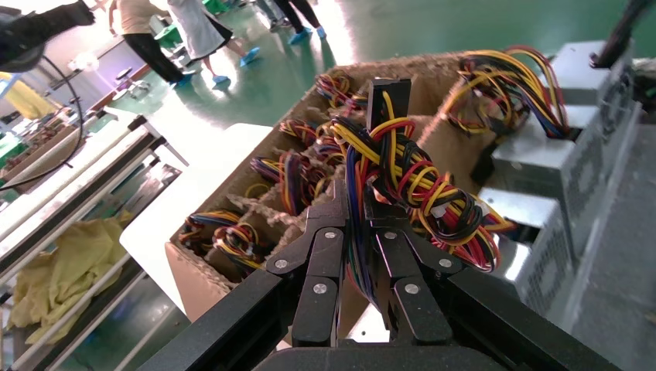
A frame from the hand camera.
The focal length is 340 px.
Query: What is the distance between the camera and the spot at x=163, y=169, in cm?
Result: 219.5 cm
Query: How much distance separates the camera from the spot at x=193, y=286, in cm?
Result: 39.3 cm
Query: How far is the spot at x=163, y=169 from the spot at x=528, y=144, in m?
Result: 2.268 m
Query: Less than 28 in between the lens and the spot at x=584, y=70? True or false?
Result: true
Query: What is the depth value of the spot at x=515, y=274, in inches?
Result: 9.9 in
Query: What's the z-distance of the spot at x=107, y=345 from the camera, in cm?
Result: 191.4 cm
